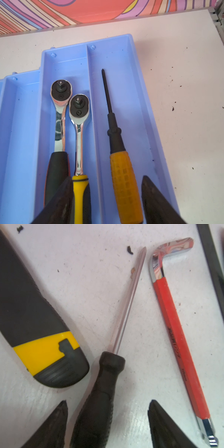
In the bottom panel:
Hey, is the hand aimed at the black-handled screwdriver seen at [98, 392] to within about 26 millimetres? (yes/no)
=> yes
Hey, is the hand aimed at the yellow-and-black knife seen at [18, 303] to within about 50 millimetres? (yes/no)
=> no
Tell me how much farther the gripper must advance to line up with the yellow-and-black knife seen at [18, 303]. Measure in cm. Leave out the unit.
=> 3
